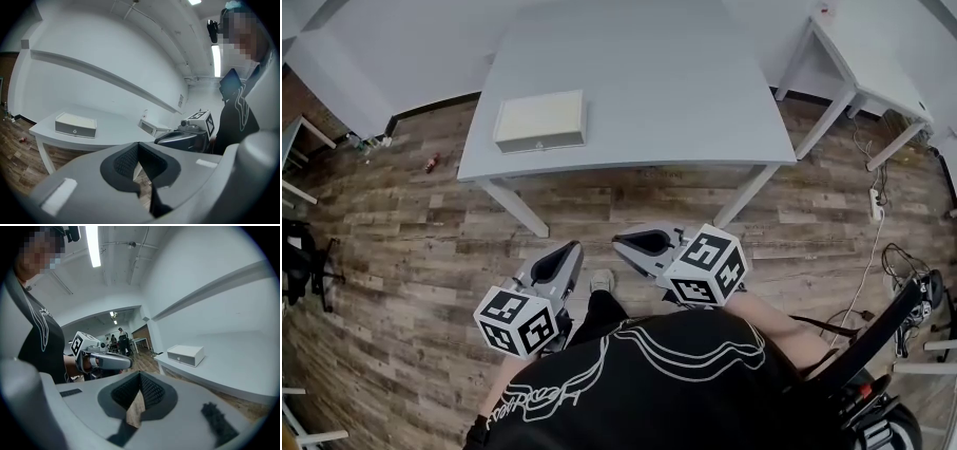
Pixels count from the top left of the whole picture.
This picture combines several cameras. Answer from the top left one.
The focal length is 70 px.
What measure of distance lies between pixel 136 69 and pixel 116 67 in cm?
39.8

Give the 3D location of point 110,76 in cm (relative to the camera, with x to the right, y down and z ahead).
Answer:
(-55.4, -66.1, 109.2)

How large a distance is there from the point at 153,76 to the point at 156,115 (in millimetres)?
1142

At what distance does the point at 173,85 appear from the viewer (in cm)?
204.3

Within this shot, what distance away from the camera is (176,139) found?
0.404 feet

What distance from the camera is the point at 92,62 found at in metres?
0.779

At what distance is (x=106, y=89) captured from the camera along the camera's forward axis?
1.115 m

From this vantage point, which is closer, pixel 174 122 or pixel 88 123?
pixel 88 123

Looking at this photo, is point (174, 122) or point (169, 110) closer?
point (169, 110)

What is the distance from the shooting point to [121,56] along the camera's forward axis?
3.289 feet

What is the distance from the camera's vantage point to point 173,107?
2300mm

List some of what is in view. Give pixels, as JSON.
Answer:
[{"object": "box", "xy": [75, 124]}]

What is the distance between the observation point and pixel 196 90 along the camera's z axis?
2626 mm

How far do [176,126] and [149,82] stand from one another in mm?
2780

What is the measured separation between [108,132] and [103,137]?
3.51 inches

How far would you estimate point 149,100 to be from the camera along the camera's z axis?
170.6 centimetres

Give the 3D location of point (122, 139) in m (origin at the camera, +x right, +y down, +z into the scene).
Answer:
(-0.126, 0.206, 0.451)
